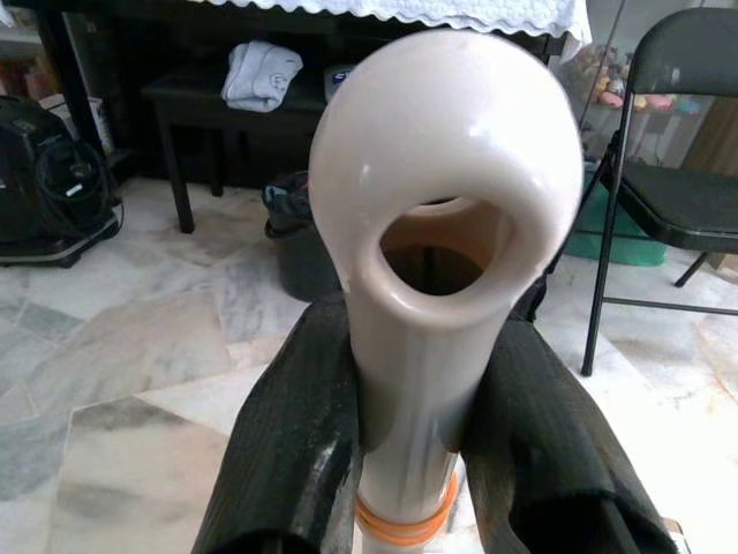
### how far point (439, 469) from point (590, 354)
In millimetres, please. Tell me briefly.
Around 1092 millimetres, point to point.

### Estimate, in the real 3D scene, the distance from point (577, 35) to point (394, 489). In millimetres, please. Tell me briefly.
I'd say 1200 millimetres.

### How much further from the lens than point (238, 432) is point (439, 469) in millimetres? Tell me briefly.
Point (439, 469) is farther by 22 millimetres.

### Compare the depth of point (590, 354) and point (394, 489); which is closer to the camera? Tell me briefly.
point (394, 489)

### If I drew a straight line from point (270, 109) to point (683, 409), how long would it be in millimetres? Tell me briefly.
I'd say 1164 millimetres.

